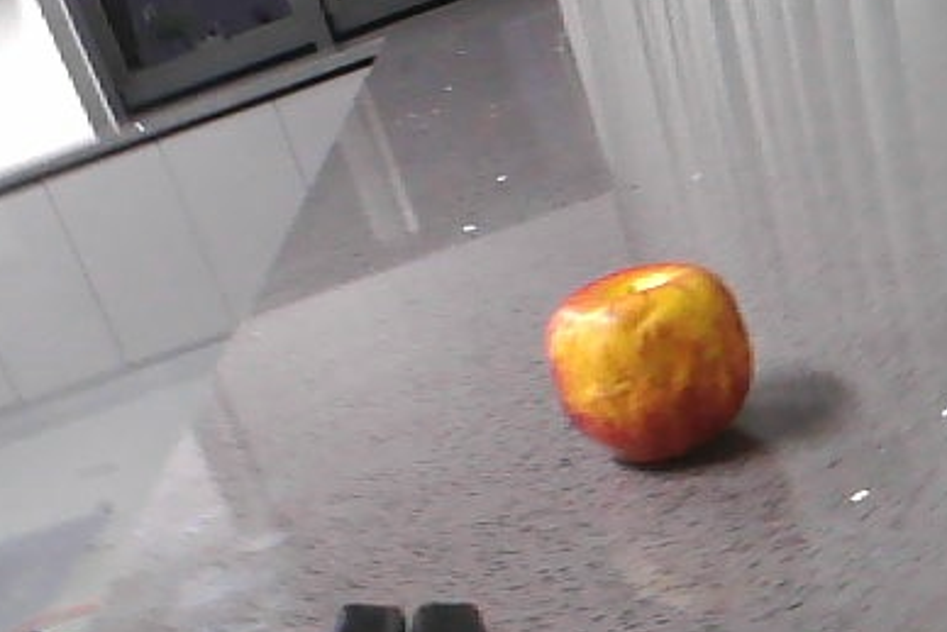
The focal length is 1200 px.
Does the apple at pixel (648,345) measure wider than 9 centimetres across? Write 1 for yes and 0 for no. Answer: 0
